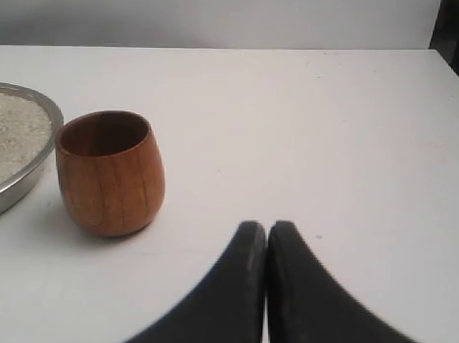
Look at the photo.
**Now find how far the plate at x=1, y=200 is from the cup at x=109, y=172.**
Around 10.3 cm, point to point.

**Quick check: width of the cup at x=109, y=172?**
About 7.1 cm, judging by the image.

**Give me the depth of the cup at x=109, y=172.**
32.5 cm.

